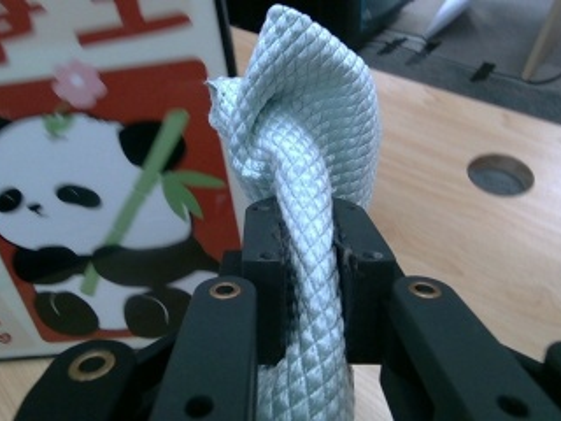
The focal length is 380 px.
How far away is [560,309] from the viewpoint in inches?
9.60

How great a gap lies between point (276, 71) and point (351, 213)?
38mm

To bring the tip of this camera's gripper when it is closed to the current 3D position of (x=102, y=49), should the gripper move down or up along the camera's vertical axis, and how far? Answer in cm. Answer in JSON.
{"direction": "up", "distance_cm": 7.4}

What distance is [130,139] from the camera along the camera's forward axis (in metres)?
0.174

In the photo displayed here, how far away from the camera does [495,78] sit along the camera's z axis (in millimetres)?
1442

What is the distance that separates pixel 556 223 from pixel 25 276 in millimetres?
356

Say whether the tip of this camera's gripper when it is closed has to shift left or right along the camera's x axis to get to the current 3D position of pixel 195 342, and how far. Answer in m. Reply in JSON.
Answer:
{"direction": "left", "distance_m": 0.019}

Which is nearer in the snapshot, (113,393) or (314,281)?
(113,393)

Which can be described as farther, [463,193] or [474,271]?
[463,193]

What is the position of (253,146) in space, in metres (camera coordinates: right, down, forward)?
(-0.007, -0.016, 0.097)

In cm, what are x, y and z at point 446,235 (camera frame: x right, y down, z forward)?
(12.4, 1.9, 28.8)

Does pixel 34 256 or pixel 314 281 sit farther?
pixel 34 256

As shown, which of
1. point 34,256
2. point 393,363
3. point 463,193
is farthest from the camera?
point 463,193

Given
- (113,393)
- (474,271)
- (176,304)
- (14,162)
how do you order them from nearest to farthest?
(113,393) < (14,162) < (176,304) < (474,271)

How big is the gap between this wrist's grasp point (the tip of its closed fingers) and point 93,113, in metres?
0.115

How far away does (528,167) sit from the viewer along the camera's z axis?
32.0 cm

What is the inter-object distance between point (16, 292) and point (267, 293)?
0.208 m

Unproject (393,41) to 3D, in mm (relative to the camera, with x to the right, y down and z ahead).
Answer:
(496, -744, 1682)

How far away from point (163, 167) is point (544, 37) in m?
1.579

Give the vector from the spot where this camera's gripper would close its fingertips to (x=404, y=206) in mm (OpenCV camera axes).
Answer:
(94, -12, 197)

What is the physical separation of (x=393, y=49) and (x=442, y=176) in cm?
151.4

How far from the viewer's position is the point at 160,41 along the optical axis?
15.4 centimetres

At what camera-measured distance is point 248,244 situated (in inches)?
3.12

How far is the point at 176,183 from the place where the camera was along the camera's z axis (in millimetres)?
188

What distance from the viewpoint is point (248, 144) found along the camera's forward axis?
0.319 ft

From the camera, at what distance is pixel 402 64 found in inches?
61.71

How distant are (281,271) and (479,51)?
1.819 meters
